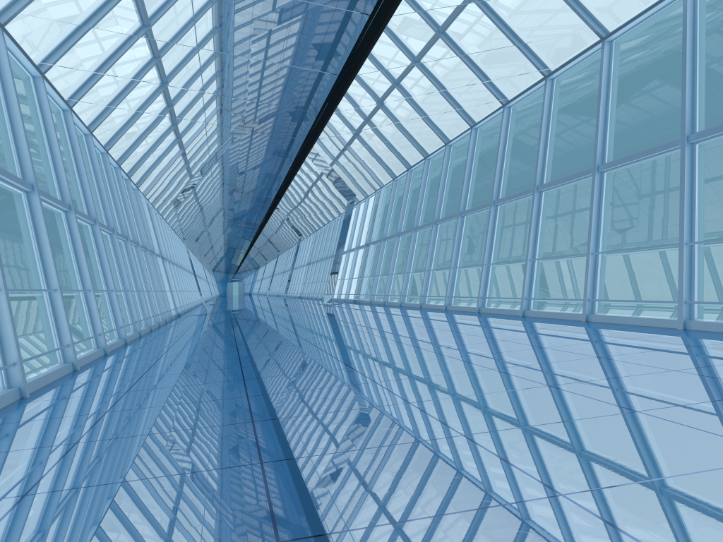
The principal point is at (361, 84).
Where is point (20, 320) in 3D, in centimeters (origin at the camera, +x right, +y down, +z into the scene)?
(-1099, 760, 1925)

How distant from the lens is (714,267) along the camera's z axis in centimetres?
4165

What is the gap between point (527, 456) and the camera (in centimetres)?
261

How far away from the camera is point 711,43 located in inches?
1928

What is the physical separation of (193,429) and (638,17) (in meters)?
8.59

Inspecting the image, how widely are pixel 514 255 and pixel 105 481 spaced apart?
33.0m

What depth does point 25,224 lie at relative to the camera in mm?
21631

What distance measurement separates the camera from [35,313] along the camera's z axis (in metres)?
18.7

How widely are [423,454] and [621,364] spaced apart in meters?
2.77

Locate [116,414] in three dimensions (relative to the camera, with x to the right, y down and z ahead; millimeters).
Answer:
(-1736, 2342, 4243)

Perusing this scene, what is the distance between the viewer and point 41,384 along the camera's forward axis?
593cm

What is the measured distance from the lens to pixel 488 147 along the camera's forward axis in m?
37.9

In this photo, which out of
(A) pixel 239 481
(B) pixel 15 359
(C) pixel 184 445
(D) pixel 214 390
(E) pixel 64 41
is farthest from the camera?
(E) pixel 64 41

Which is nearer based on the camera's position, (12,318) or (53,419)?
(53,419)

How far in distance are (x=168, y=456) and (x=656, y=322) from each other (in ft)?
20.9

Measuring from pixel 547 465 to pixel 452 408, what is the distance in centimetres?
125

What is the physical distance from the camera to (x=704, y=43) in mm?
48927

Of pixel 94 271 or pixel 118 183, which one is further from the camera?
pixel 94 271

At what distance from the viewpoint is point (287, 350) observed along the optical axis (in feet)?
25.3

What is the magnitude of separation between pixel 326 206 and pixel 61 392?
21.4 meters

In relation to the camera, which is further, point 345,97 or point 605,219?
point 605,219

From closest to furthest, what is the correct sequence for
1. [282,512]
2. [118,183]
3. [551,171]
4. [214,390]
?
[282,512]
[214,390]
[118,183]
[551,171]

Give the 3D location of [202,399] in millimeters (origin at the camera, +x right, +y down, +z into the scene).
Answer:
(-1223, 2427, 4614)
